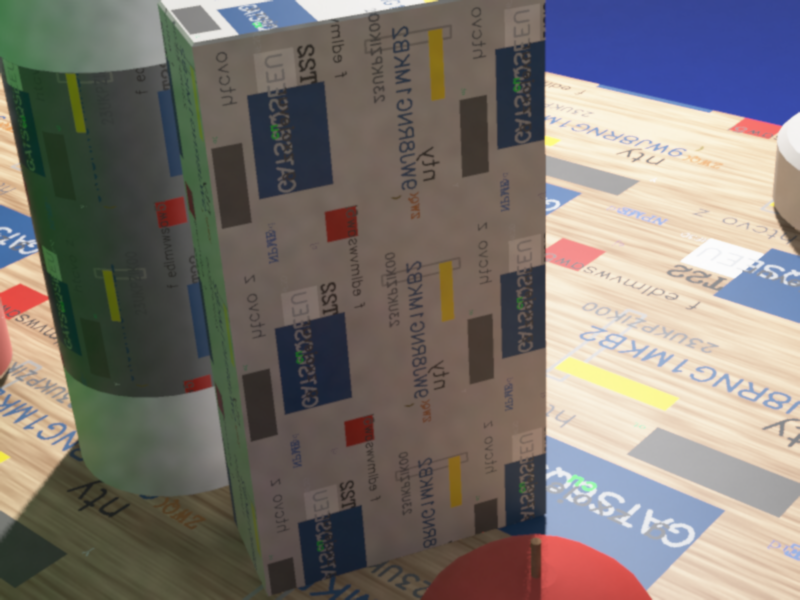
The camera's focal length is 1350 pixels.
Prompt: Tell me if pixel x=559, y=393 is beyond 81cm from the camera.
Response: Nope.

Prompt: Find the depth of pixel x=388, y=342. No need to be exact.
Response: About 38cm.

Prompt: How far is pixel x=42, y=316 from me, looking through this camera? No need to be exact.
Response: About 57cm.

Prompt: depth from camera for pixel x=196, y=471
No need to be exact.
Response: About 45cm.

Prompt: From the camera, how far is the box @ x=368, y=267? No need to be exact.
Response: About 37cm.

Prompt: What depth does the camera see pixel x=258, y=242 at? No need to be exact.
Response: About 35cm.

Prompt: Let me know the depth of pixel x=396, y=245. No need to be exact.
Response: About 37cm.

Prompt: So how far away from us is pixel x=216, y=281 in this picture? No need to be exact.
Response: About 37cm.

